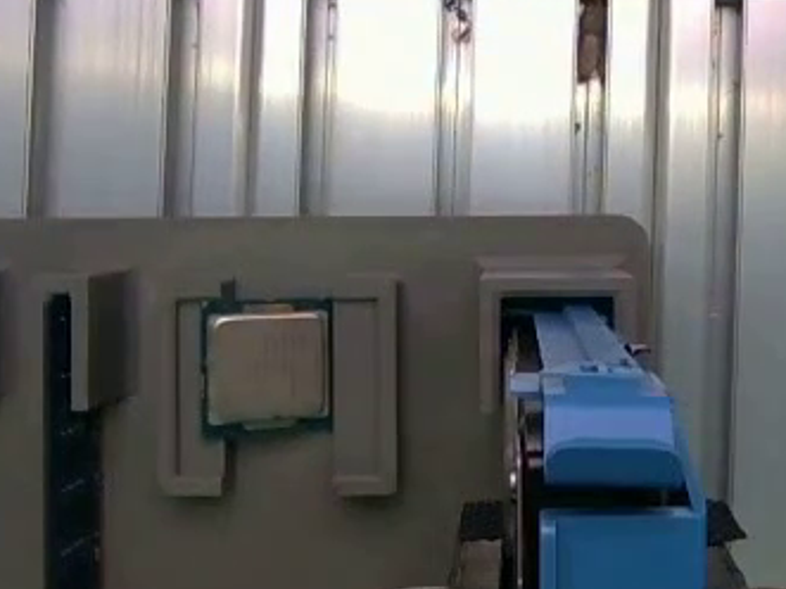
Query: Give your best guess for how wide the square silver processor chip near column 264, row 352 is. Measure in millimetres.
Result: 32 millimetres
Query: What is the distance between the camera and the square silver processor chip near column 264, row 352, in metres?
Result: 0.257 metres
